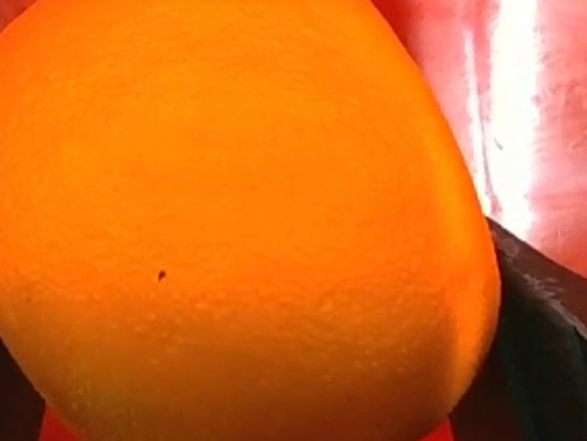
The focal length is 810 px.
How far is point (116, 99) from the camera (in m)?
0.095
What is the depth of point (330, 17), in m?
0.103
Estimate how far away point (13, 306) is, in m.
0.096
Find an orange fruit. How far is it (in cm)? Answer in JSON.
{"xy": [239, 266], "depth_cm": 8.9}
